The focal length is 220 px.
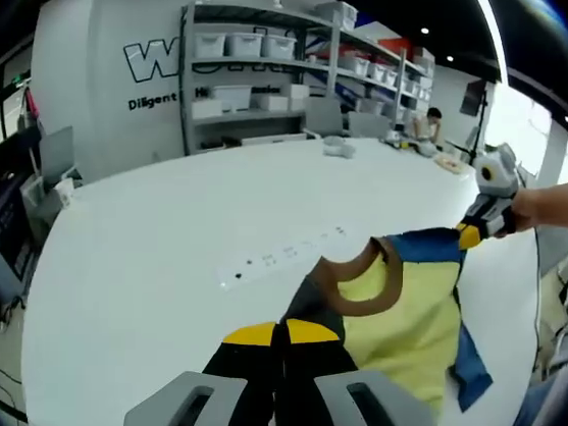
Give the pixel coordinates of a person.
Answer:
(425, 128)

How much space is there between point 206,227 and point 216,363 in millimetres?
375

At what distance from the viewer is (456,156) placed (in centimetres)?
125.7

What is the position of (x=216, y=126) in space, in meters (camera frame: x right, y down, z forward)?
(-0.724, -0.946, 2.154)

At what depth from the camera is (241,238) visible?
39.5cm

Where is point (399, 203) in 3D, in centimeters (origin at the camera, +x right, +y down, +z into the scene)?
(33.3, -3.1, 56.4)

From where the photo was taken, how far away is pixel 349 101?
304.3 cm

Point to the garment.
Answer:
[410,319]

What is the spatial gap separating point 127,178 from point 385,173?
0.91m

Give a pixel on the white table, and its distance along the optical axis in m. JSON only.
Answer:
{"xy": [150, 243], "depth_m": 0.360}

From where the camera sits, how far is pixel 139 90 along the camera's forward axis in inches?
62.26

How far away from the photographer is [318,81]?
2559 mm

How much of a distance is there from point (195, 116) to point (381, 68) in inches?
103.55

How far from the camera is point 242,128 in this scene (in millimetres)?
2320

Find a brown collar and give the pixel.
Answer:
(359, 288)

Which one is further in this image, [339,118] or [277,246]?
[339,118]

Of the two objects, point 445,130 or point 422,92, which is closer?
point 422,92

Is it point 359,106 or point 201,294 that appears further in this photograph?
point 359,106

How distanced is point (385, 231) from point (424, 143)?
1.03 meters

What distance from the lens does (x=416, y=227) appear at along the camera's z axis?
1.545 feet

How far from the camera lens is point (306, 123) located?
196.9 cm
